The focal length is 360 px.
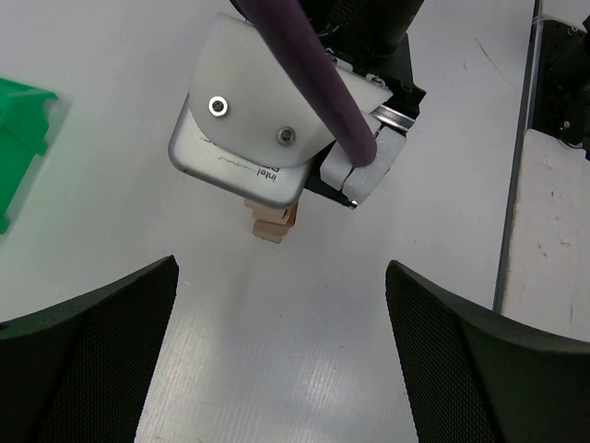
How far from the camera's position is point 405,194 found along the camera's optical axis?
17.27 inches

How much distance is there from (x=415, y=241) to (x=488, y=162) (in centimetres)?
15.7

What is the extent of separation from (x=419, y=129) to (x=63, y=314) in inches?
18.15

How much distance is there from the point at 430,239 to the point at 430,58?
26.0 centimetres

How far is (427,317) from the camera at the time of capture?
10.1 centimetres

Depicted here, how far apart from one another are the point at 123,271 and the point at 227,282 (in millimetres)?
105

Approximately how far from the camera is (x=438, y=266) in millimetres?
421

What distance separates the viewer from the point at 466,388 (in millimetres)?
78

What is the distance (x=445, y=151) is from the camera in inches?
18.24

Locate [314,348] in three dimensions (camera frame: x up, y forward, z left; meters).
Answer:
(-0.130, 0.376, -0.022)

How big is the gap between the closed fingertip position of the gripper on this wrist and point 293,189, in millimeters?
33

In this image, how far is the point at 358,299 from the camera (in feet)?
1.301

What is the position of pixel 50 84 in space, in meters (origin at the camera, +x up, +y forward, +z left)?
(0.158, 0.406, 0.277)

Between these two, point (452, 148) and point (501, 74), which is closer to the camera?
point (452, 148)

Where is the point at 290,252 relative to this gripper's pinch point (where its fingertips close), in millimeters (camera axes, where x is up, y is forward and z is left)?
(-14, 249, -3)

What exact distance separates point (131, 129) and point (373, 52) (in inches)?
13.19

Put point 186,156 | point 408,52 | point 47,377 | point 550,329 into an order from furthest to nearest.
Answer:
point 550,329, point 408,52, point 186,156, point 47,377

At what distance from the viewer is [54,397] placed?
7.6cm

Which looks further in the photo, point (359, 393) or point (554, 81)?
point (554, 81)

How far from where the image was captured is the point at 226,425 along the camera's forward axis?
345mm

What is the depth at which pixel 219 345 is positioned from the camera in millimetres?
363

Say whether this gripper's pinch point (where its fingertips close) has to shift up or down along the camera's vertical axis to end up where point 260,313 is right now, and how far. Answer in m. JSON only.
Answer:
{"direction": "down", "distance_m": 0.076}

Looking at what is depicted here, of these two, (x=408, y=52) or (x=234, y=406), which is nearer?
(x=408, y=52)

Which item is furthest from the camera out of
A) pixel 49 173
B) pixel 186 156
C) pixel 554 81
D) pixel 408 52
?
pixel 554 81

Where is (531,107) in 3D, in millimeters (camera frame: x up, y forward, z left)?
(163, 499, -333)

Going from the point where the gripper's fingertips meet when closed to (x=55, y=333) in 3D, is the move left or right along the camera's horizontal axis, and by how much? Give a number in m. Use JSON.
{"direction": "left", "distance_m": 0.045}

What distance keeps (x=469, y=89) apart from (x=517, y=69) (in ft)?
0.307
